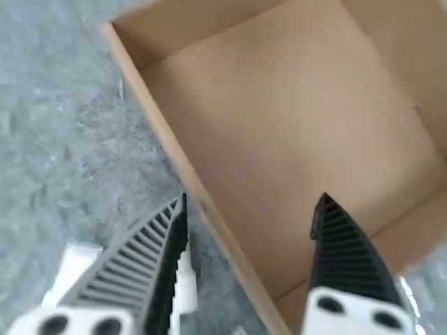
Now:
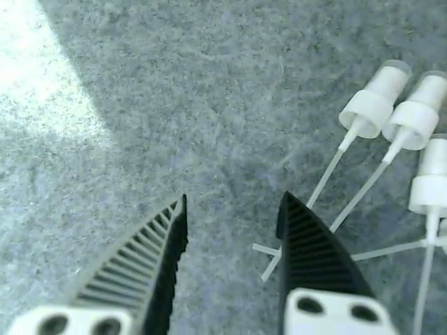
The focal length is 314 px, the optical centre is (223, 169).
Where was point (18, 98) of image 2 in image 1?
out of view
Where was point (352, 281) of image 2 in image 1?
on the gripper
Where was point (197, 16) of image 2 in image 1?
out of view
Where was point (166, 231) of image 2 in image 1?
on the gripper
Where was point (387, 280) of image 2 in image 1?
out of view
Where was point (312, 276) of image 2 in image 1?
on the gripper
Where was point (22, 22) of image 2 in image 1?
out of view
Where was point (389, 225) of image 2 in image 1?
out of view
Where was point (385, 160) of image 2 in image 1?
out of view
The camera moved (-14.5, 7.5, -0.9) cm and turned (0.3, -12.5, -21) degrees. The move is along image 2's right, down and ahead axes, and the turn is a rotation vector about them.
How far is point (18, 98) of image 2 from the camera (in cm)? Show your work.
Match in image 1: out of view, so can't triangulate
Estimated depth ≈ 18.7 cm
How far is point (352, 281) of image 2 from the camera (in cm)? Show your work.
Match in image 1: it moves with the camera, so can't triangulate
Estimated depth ≈ 8.1 cm
